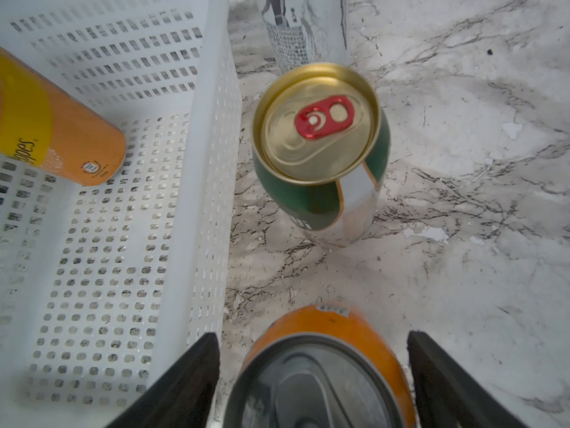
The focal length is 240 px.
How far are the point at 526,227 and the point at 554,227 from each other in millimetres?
18

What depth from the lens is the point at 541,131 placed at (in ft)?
0.567

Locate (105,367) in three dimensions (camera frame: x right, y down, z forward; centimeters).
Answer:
(-14.5, 11.7, 21.3)

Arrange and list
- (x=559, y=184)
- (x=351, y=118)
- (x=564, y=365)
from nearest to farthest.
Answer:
(x=351, y=118)
(x=564, y=365)
(x=559, y=184)

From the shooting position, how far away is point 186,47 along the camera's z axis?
22.5 cm

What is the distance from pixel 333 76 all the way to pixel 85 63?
0.267 m

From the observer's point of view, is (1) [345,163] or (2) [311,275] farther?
(2) [311,275]

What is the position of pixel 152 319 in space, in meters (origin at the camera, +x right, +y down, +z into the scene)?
(-0.111, 0.084, 0.217)

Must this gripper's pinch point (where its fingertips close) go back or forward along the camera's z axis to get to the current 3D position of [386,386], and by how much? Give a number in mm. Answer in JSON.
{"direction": "back", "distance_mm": 22}

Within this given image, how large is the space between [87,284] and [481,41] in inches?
16.92

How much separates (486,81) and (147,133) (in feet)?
1.111

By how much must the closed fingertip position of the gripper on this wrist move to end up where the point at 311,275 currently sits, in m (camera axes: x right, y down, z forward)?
(0.012, -0.004, 0.096)

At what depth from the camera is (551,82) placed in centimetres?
18.0

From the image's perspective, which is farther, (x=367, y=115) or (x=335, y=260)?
(x=335, y=260)

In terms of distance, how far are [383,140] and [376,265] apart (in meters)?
0.114

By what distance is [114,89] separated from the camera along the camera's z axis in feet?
0.880

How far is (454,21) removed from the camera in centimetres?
22.1

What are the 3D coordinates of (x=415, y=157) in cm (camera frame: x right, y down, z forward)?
(11.3, -4.5, 19.5)

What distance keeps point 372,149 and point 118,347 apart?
0.250m

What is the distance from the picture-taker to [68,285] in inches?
9.70

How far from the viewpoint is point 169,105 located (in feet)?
0.904

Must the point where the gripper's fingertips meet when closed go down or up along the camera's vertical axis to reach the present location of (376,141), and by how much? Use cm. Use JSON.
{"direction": "up", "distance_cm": 7.6}

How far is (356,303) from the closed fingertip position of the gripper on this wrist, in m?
0.094

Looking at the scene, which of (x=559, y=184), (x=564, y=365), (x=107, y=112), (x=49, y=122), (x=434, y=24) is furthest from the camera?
(x=107, y=112)

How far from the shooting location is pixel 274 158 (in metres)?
0.101

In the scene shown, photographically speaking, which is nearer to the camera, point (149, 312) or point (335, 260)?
point (335, 260)

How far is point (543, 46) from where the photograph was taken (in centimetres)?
19.0
